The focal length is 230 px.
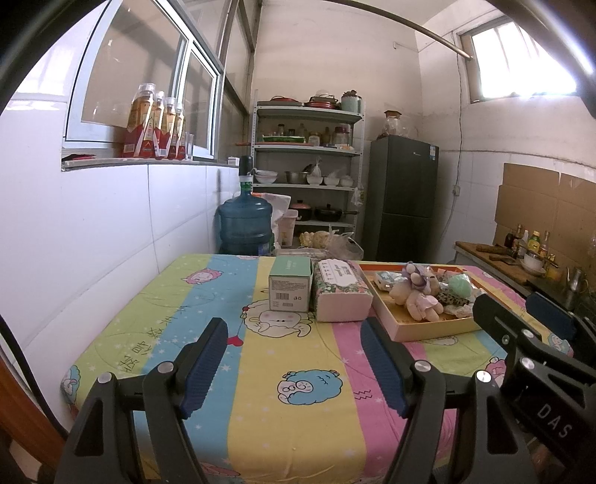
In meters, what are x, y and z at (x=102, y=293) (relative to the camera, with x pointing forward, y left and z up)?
(0.282, 0.326, -0.056)

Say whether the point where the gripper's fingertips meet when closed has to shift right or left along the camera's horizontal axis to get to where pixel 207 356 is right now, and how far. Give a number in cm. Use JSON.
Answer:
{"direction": "left", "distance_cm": 3.7}

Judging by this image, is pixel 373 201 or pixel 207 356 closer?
pixel 207 356

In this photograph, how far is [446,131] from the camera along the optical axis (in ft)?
5.403

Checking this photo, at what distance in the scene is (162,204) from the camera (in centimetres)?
50.4

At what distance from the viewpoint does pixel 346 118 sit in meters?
1.848

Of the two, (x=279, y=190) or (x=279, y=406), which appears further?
(x=279, y=190)

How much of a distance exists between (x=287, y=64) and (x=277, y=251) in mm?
2151

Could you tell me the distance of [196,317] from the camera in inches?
13.18

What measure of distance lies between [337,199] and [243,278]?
198.6 cm

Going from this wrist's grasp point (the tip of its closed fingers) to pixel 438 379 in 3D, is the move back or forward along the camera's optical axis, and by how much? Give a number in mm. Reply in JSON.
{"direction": "back", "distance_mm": 67}

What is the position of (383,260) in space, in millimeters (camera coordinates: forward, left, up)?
(2033, -818, 1)

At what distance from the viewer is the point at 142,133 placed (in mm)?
349

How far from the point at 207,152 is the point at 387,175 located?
145.7 centimetres

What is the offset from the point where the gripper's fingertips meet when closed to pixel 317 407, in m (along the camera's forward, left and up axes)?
(0.070, -0.023, -0.118)

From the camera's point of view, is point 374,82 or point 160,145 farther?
point 374,82

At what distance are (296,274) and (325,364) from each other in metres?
0.141

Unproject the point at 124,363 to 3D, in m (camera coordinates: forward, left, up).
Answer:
(0.216, 0.226, -0.137)

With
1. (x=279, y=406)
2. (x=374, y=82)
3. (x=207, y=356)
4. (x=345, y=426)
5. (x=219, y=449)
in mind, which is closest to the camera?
(x=207, y=356)

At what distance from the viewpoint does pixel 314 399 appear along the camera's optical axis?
0.211 meters

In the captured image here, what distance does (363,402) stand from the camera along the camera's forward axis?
0.204 m

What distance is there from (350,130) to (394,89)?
2.735ft

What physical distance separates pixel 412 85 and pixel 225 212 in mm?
2654

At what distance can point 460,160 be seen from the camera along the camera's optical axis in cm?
155.7

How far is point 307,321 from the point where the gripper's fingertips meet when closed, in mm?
223

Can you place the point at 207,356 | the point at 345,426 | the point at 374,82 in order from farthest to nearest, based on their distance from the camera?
the point at 374,82 > the point at 345,426 > the point at 207,356

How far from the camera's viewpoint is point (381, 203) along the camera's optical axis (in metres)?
1.900
